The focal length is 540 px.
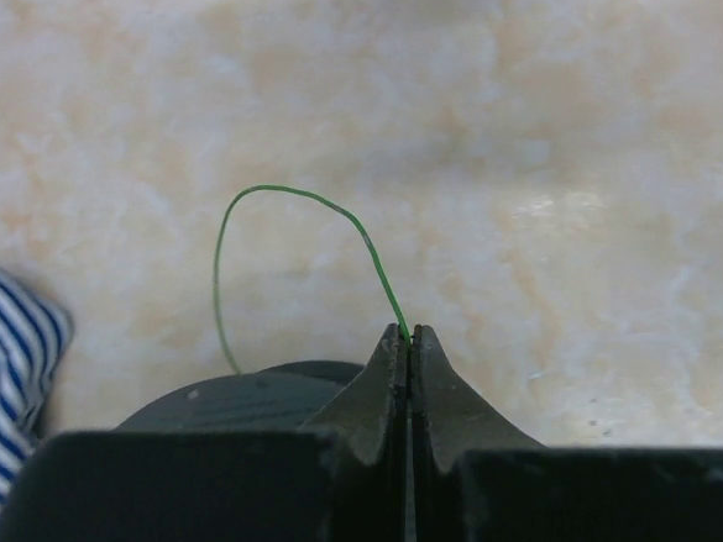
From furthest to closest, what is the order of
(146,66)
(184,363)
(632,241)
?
(146,66) > (184,363) > (632,241)

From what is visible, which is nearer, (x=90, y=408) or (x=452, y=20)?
(x=452, y=20)

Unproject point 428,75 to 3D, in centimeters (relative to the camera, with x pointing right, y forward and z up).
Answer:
(3.4, 26.6, 9.8)

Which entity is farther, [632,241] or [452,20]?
[452,20]

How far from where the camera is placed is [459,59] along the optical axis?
262 mm

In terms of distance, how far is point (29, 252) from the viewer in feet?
1.073

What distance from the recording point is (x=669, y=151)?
9.07 inches

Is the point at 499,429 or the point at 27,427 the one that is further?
the point at 27,427

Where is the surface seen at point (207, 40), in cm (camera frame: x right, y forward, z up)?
(-8.5, 30.5, 12.9)

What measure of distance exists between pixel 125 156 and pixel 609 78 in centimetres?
26.1

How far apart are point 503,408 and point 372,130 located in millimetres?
151

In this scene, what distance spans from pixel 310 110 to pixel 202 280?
107mm

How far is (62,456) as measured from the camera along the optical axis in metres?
0.035

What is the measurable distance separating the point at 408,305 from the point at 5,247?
24.5 centimetres

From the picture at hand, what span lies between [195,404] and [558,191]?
181 mm

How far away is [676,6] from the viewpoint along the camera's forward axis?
0.234 meters

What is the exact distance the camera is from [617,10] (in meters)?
0.242

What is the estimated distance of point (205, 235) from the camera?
295mm

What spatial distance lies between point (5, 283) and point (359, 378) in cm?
27.1

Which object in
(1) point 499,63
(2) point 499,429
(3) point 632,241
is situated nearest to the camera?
(2) point 499,429

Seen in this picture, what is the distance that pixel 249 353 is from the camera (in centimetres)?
28.2

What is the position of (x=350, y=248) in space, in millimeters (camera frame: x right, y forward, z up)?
(-5, 270, 11)

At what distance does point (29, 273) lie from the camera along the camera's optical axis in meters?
0.326
